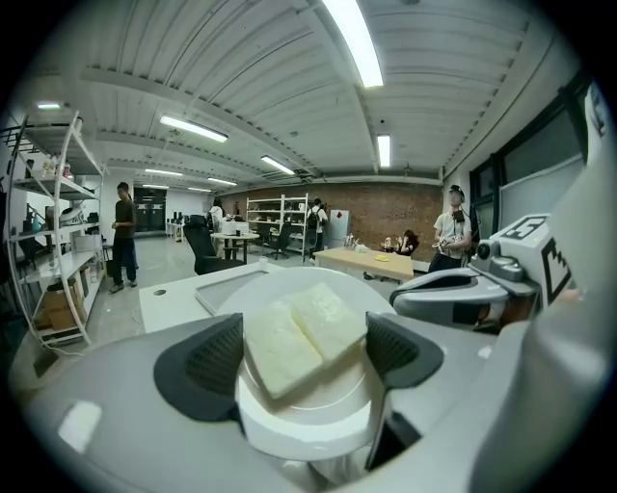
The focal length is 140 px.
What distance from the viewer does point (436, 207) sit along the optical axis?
295.5cm

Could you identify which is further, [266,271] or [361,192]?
[361,192]

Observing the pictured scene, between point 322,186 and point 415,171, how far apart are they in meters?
2.674

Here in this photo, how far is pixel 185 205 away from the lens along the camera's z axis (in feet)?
15.426

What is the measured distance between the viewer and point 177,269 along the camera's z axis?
2380mm

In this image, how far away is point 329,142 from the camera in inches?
99.54

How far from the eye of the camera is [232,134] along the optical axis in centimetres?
223.7

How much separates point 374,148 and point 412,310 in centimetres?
324.9

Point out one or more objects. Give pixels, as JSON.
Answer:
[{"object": "food", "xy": [300, 335]}, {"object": "plate", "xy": [308, 424]}]

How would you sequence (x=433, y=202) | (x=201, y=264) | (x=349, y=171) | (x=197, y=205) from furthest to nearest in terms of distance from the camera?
1. (x=197, y=205)
2. (x=349, y=171)
3. (x=433, y=202)
4. (x=201, y=264)

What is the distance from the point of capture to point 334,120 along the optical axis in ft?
6.022

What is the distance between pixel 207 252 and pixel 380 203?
13.200 feet

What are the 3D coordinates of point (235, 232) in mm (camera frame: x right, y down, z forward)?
(-1263, -237, 2406)

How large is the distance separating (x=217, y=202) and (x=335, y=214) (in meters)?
2.835

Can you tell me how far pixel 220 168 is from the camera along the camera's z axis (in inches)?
160.98

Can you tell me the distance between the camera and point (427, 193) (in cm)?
301.8

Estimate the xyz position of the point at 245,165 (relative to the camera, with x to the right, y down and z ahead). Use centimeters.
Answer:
(-188.9, -247.1, 390.5)

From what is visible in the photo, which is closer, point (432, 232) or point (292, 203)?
point (432, 232)
